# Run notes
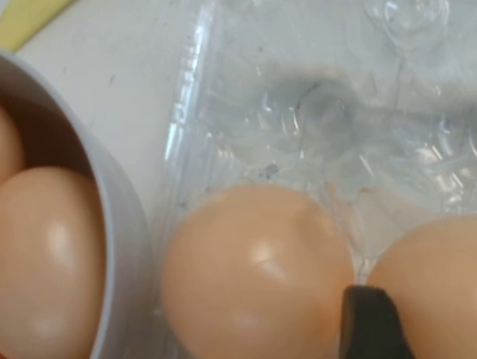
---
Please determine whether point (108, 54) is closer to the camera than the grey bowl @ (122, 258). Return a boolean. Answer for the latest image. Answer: False
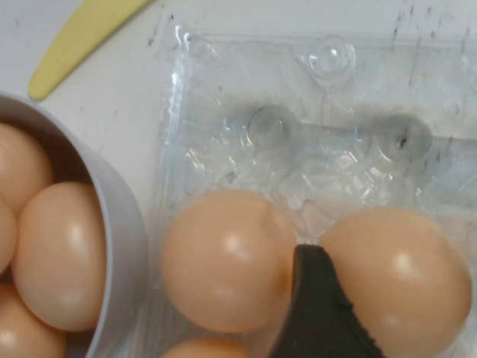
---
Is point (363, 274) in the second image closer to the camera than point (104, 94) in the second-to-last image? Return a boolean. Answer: True
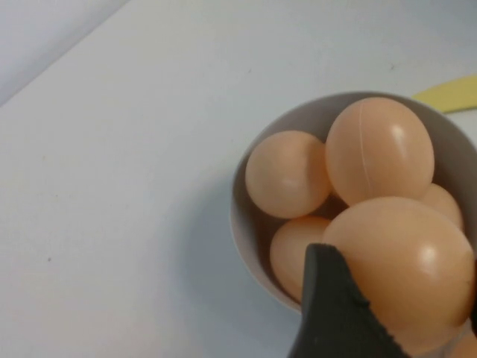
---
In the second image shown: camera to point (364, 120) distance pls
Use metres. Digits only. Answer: 0.16
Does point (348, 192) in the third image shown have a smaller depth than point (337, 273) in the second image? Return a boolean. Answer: False
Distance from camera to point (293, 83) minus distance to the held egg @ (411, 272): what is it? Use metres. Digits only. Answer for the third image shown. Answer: 0.18
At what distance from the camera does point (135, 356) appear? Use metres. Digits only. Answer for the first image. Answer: 0.18
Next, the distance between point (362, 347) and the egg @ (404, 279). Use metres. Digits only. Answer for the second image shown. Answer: 0.06
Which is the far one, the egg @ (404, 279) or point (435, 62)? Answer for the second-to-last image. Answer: point (435, 62)
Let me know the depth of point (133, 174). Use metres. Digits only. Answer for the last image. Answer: 0.31
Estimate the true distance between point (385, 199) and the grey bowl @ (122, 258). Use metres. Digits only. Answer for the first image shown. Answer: 0.07
